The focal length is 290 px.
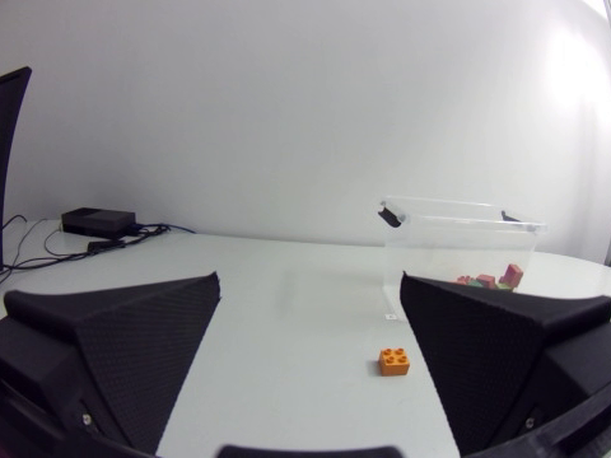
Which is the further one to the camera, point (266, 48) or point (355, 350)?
point (266, 48)

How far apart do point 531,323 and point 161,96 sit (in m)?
0.924

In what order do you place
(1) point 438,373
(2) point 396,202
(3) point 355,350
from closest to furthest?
(1) point 438,373, (3) point 355,350, (2) point 396,202

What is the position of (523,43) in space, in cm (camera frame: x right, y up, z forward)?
(76.3, 62.4, 62.6)

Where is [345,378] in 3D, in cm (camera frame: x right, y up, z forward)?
(4.7, -17.9, 30.9)

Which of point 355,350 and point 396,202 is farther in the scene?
point 396,202

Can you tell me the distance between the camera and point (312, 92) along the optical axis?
71.4 cm

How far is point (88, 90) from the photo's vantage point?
2.314 feet

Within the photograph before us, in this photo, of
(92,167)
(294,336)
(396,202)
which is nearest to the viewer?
(294,336)

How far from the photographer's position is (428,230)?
1.220ft

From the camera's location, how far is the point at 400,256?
42.5cm

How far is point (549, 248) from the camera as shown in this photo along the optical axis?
0.820m

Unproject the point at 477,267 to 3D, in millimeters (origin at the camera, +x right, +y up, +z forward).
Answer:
(270, -65, 393)

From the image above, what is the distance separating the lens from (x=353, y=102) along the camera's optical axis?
2.359 feet

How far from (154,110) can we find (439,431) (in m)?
0.961

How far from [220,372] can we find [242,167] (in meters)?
0.586

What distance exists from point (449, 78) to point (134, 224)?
40.64 inches

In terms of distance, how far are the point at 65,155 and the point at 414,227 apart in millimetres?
1137

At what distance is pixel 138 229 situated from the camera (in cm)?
74.0

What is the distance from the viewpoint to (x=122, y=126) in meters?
0.742

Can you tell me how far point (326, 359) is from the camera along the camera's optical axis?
0.342 meters

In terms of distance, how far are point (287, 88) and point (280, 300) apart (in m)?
0.551

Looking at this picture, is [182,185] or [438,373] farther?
[182,185]
